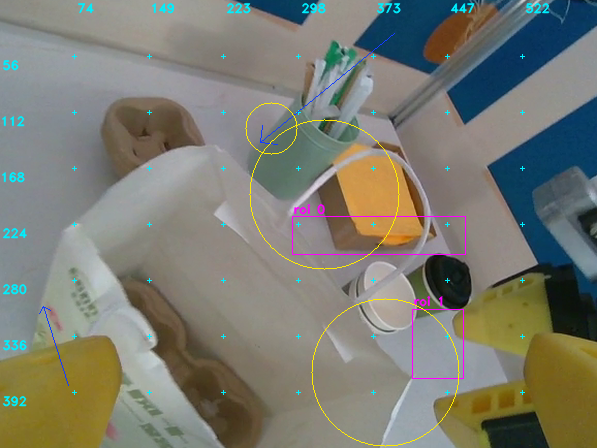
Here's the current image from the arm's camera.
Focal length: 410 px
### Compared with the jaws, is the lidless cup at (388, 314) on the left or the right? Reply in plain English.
That's right.

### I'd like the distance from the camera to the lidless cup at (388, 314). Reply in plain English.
Estimated at 49.7 cm.

